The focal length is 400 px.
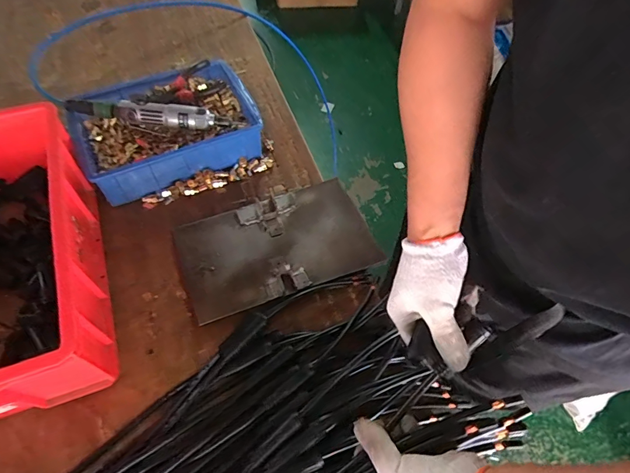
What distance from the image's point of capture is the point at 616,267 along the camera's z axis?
10.64 inches

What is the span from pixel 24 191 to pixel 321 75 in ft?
5.197

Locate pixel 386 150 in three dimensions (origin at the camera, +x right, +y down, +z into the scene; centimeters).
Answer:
(31.7, -37.9, 177.0)

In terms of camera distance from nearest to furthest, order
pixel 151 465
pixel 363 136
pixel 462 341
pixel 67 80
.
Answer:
pixel 462 341 < pixel 151 465 < pixel 67 80 < pixel 363 136

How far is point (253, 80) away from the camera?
85.6cm

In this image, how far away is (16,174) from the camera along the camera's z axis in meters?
0.649

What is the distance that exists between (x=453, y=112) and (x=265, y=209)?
0.352 m

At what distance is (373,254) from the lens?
63.1 centimetres

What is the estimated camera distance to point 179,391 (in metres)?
0.513

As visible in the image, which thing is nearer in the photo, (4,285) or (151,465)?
(151,465)

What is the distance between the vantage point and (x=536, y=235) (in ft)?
1.105

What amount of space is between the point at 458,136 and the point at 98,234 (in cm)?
55.0

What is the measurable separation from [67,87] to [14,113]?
12.18 inches

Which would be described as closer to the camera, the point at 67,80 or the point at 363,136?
the point at 67,80

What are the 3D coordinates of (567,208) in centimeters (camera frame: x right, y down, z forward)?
(18.2, -2.0, 28.7)

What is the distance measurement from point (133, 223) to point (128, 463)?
35.6 cm

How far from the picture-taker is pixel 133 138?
691 mm

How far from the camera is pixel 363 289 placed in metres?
0.609

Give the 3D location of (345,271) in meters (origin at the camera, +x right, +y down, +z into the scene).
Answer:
(0.046, 0.054, 0.615)

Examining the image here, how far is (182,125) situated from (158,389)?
41.6 cm

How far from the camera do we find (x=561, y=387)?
0.522 m

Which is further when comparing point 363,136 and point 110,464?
point 363,136

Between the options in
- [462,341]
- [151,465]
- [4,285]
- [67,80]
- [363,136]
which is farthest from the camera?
[363,136]
